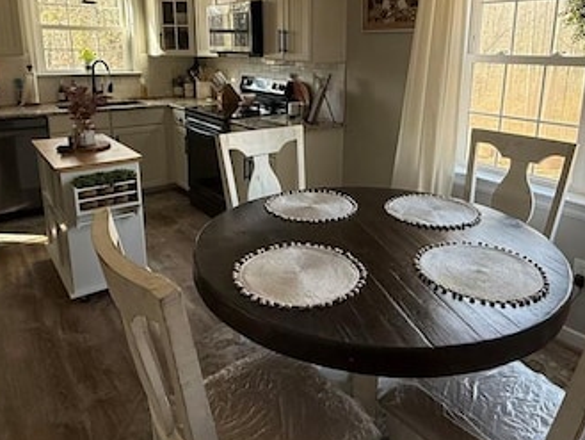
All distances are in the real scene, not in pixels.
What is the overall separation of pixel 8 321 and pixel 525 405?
255cm

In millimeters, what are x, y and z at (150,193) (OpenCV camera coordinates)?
(-1410, -314, 4746)

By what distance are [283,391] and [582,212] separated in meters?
1.73

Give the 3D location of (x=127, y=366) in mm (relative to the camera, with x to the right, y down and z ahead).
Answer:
(-759, 648, 2339)

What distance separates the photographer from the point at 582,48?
2136 millimetres

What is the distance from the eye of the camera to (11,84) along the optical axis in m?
4.26

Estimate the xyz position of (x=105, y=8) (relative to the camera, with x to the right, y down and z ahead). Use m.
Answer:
(-1.92, -2.21, 4.61)

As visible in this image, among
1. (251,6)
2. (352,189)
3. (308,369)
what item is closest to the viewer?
(308,369)

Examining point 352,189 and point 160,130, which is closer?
point 352,189

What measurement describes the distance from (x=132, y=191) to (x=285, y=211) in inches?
52.5

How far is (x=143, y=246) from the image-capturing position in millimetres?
2936

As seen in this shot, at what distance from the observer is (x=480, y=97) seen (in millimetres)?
2654

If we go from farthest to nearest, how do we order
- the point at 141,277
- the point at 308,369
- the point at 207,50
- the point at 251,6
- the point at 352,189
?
the point at 207,50, the point at 251,6, the point at 352,189, the point at 308,369, the point at 141,277

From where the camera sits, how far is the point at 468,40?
8.41 ft

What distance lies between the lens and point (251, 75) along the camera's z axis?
4.33 metres

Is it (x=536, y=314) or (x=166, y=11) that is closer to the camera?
(x=536, y=314)

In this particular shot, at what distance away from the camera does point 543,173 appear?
2502 mm

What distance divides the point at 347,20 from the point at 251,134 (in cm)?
159

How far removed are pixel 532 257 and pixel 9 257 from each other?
3385 mm

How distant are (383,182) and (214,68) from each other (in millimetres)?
2622

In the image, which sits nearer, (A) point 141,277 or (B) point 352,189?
(A) point 141,277

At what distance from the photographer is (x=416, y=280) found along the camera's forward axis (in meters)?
1.33

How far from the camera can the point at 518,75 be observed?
2439 mm
